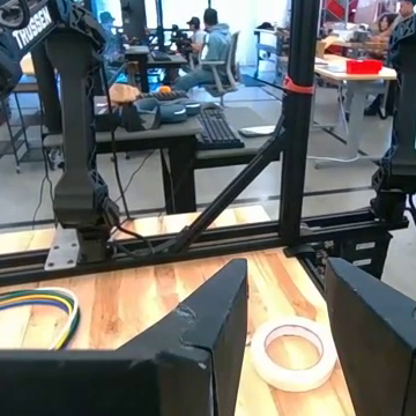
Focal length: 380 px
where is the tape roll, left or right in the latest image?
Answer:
right
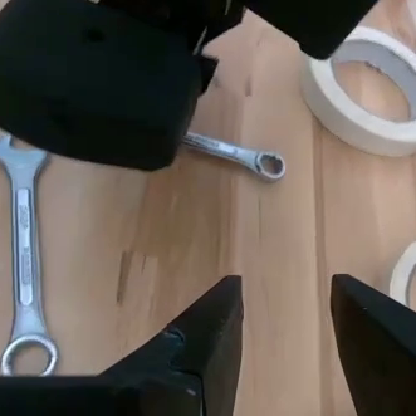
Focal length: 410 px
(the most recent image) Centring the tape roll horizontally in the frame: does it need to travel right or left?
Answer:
left
